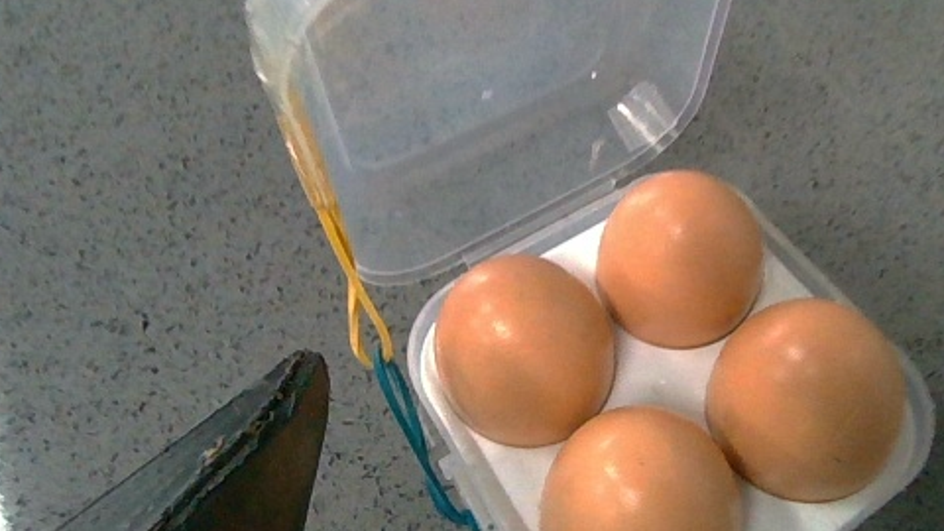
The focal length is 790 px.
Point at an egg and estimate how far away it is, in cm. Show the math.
Pixel: (640, 528)
Endpoints: (541, 520), (742, 520)
Size in pixels = 742 - 541 = 201 px
Physical size ≈ 3.7 cm
Depth = focal length · physical size / size in pixels = 790 · 3.7 / 201 = 14.5 cm
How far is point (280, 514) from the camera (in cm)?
8.8
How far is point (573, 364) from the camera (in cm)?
16.3
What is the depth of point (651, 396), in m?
0.17
